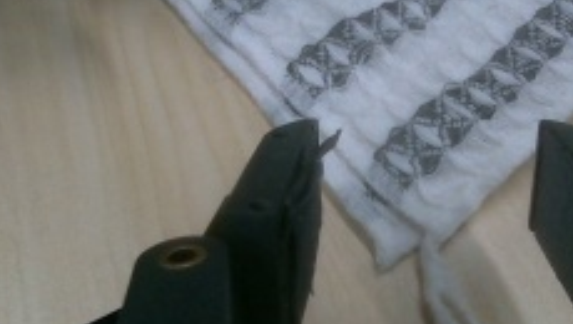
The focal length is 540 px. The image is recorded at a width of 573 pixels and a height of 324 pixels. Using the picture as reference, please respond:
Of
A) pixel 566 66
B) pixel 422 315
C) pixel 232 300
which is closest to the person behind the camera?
pixel 232 300

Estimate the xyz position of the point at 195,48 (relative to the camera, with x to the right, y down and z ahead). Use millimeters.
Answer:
(-26, -33, 162)

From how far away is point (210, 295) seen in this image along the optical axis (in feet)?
0.206

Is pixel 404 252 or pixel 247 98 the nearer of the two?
pixel 404 252

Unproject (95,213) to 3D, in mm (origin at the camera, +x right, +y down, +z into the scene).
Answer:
(-46, 12, 144)

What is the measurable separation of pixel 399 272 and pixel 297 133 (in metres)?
0.049

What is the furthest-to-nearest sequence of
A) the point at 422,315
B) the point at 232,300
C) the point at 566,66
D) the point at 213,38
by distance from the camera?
the point at 213,38 > the point at 566,66 > the point at 422,315 > the point at 232,300

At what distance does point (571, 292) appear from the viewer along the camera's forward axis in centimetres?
8.2

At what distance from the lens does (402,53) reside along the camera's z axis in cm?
15.1

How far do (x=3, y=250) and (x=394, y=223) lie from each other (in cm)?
9.4

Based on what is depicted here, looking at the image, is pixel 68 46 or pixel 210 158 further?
pixel 68 46

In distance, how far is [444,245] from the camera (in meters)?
0.126

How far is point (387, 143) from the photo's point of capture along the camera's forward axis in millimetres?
139

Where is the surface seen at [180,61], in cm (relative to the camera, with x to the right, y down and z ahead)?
(-3.0, -2.9, 16.1)

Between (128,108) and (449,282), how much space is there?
0.097m

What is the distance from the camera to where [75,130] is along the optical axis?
0.156 meters

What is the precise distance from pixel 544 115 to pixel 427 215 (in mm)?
43

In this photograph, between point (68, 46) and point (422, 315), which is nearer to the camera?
point (422, 315)

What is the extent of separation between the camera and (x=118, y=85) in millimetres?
160

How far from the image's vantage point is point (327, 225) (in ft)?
0.438

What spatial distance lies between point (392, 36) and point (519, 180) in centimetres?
5.6

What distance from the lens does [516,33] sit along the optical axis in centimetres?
14.7
